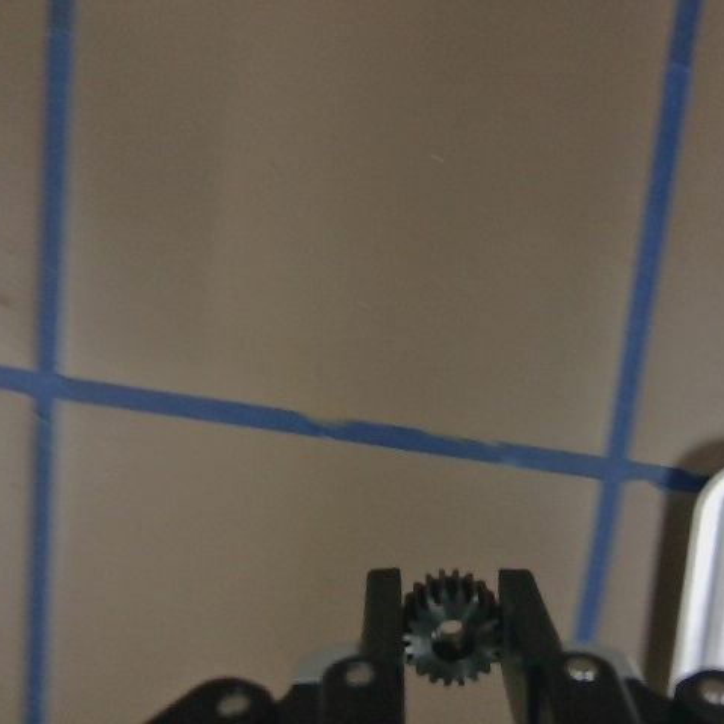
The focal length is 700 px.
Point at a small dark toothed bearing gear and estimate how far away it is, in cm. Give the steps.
Position in the image: (450, 610)
Endpoints: (451, 573), (451, 682)
Apparent size = 682 - 573 = 109 px
Physical size ≈ 2.2 cm
Distance = focal length * physical size / apparent size = 700 * 2.2 / 109 = 14.1 cm
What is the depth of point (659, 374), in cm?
29.4
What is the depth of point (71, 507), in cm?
30.1
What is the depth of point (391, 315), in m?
0.288
